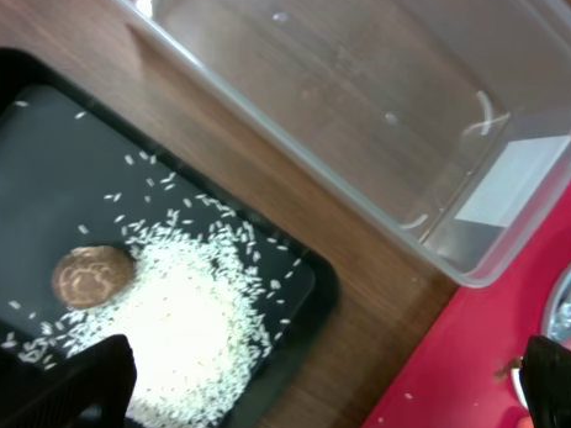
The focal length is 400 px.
> Laying a cloth over one half of the frame, right or left, which half leaves the part of the black tray seen at x=30, y=157 covered? Format: JSON
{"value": "left"}
> If the gripper is at the image centre, which way, right or left, must it move in the image to get away from the black tray seen at x=30, y=157? Format: JSON
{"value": "right"}
